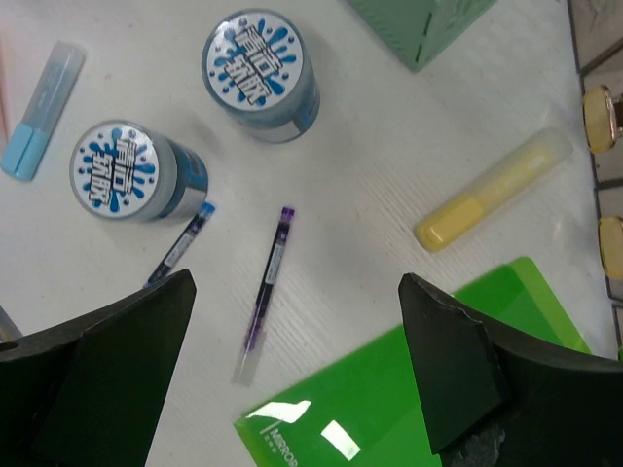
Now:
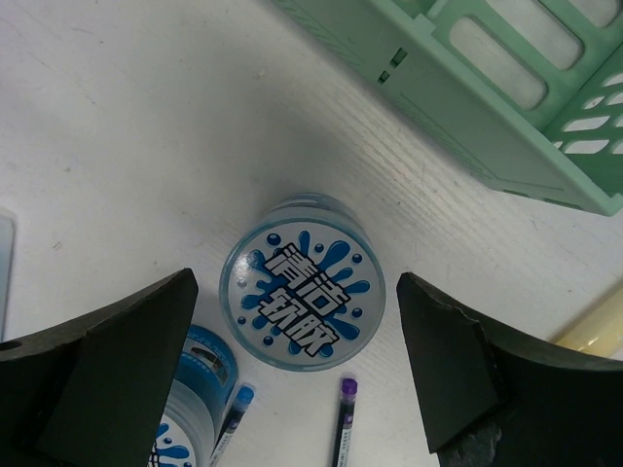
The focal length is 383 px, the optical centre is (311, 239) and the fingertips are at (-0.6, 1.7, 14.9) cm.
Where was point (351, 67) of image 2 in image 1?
out of view
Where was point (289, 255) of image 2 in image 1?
[250, 33]
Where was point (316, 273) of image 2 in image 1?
[264, 47]
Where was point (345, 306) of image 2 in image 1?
[278, 71]
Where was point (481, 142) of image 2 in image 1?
out of view
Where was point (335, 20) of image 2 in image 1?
out of view
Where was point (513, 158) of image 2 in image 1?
out of view
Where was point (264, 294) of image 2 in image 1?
[229, 57]
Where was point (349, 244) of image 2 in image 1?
[288, 30]
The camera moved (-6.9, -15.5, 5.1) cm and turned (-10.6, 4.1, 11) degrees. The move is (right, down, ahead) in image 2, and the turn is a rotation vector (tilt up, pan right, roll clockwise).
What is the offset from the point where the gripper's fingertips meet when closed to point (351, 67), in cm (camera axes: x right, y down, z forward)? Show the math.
Match in image 1: out of view, so can't triangulate
Estimated depth: about 18.8 cm
Right of the camera = (x - centre x) * depth / focal length = (351 - 311) * 18.8 / 383 = 2.0 cm
Down from the camera = (y - centre y) * depth / focal length = (67 - 239) * 18.8 / 383 = -8.4 cm
From the fingertips = (right, down, depth) - fingertips = (2.0, -8.4, 18.8) - (-0.6, 1.7, 14.9) = (2.6, -10.1, 3.9) cm
If I closed now, would that point be between the fingertips? no
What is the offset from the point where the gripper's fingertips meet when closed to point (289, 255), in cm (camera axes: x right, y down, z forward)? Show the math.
Match in image 1: (250, 33)
Lens distortion: small
With the camera's turn undone = (250, 33) rotated by (10.6, -4.1, -11) degrees = (160, -53)
Shift in y = -53 - 255 = -308 px
Pixels from centre = -53 - 239 = -292 px
Depth = (focal length * move down - pixels from centre * move ahead) / shift = (383 * (-15.5) - (-292) * 5.1) / (-308) = (-5936.5 - (-1489.2)) / (-308) = -4447.3 / (-308) = 14.4 cm
Right of the camera = (x - centre x) * depth / focal length = (289 - 311) * 14.4 / 383 = -0.8 cm
Down from the camera = (y - centre y) * depth / focal length = (255 - 239) * 14.4 / 383 = 0.6 cm
From the fingertips = (right, down, depth) - fingertips = (-0.8, 0.6, 14.4) - (-0.6, 1.7, 14.9) = (-0.2, -1.1, -0.5) cm
If I closed now, would that point be between the fingertips? maybe
